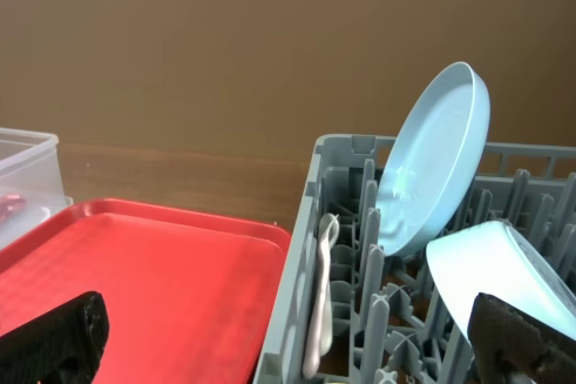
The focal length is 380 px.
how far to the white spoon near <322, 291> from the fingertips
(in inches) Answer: Estimated at 8.6 in.
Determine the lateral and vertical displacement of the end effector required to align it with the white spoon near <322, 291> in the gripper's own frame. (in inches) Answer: The gripper should go 1.0 in right and 5.6 in down.
